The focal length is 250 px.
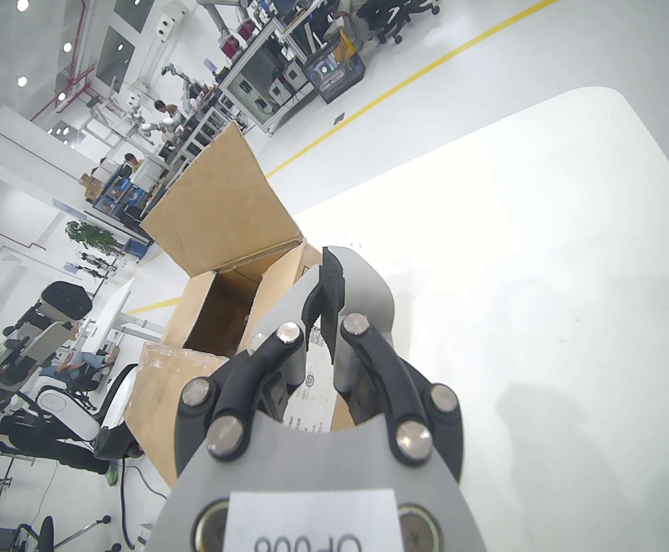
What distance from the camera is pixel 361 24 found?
2.32m

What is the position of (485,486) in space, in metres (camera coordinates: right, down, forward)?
(0.132, 0.181, 0.192)

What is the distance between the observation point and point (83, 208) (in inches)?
184.44

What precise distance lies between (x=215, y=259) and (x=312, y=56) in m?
2.90

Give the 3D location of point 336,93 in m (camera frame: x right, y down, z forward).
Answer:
(0.096, -1.814, 2.530)

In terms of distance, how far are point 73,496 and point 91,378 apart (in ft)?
4.52

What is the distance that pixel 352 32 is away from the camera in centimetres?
234.1

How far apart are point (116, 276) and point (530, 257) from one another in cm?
675.1

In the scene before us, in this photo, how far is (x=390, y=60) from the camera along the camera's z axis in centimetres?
216.3

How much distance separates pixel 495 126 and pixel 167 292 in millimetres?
3849

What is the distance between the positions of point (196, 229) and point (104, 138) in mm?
6949

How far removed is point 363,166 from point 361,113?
2.394 feet

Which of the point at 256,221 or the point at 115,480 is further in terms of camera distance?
the point at 115,480

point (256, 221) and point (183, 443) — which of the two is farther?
point (256, 221)

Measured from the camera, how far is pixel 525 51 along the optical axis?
3.865 ft

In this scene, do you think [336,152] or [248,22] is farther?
[248,22]

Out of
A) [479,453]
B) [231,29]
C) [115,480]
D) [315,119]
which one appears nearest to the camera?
[479,453]

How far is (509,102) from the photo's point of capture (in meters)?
1.11

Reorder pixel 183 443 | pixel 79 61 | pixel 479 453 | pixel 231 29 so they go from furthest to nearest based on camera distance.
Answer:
pixel 79 61 > pixel 231 29 > pixel 479 453 > pixel 183 443

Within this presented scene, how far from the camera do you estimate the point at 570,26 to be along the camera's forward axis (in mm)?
1048

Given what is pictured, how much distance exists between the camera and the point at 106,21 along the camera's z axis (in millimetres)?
4199

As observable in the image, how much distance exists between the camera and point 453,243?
316 millimetres

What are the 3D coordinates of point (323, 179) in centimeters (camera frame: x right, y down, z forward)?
(-2.9, -69.6, 195.4)
